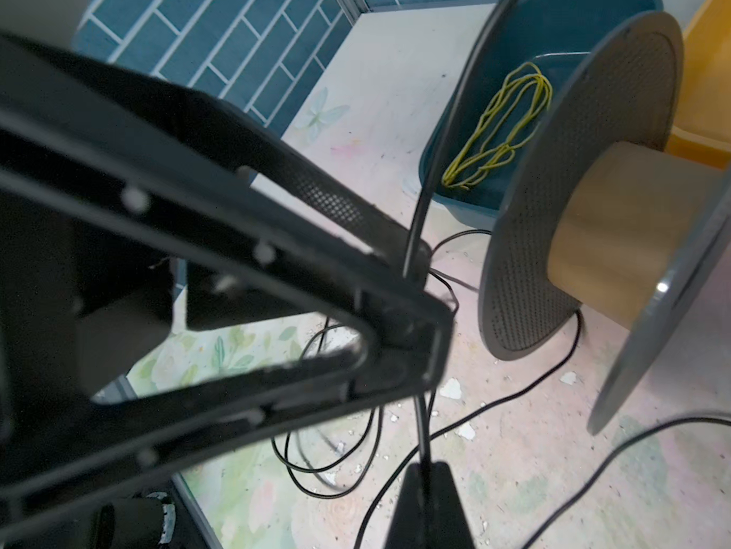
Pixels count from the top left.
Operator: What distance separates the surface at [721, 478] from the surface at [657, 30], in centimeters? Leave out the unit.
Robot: 24.9
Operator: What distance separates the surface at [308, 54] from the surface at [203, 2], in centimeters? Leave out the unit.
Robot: 18.1
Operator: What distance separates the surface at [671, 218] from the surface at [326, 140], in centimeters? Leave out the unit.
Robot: 51.0
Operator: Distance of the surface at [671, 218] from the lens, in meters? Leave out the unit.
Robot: 0.142
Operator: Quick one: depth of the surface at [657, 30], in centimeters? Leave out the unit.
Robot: 14.9
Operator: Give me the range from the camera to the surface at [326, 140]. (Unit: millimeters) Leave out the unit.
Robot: 582
